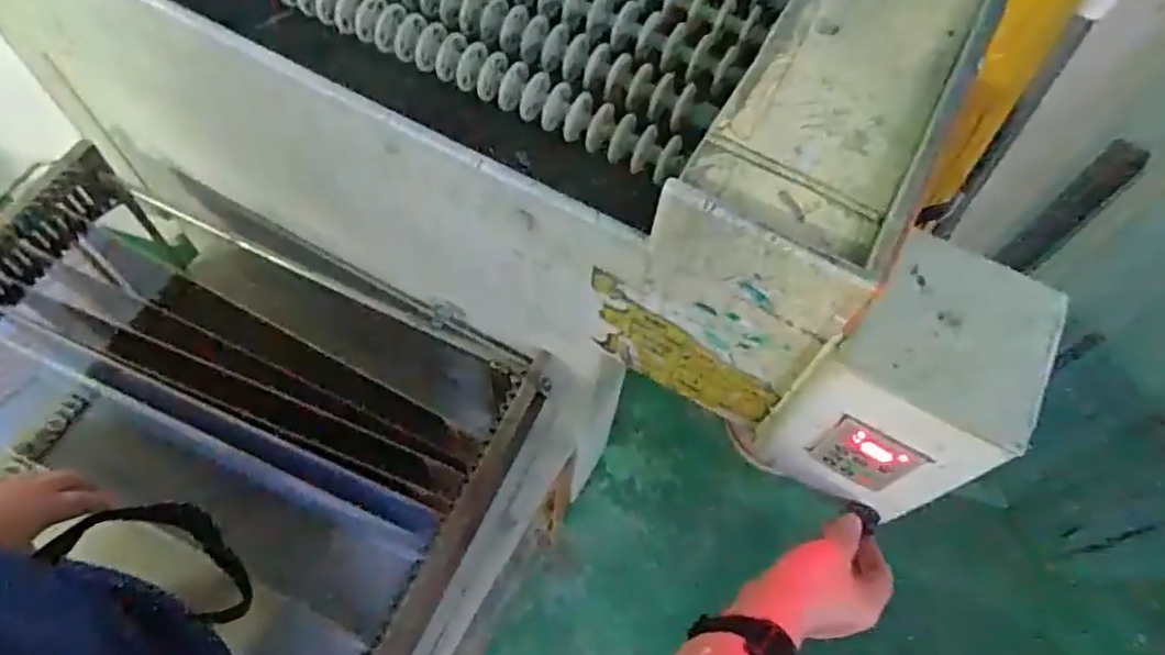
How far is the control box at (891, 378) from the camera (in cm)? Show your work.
Edge pixels: (1027, 276), (826, 493)
Real size ≈ 22.6 cm
Apparent size = √((1027 - 826)² + (493 - 276)²) = 296 px
Focal length ≈ 730 px
Distance from the camera = focal length · real size / apparent size = 730 · 22.6 / 296 = 55.7 cm
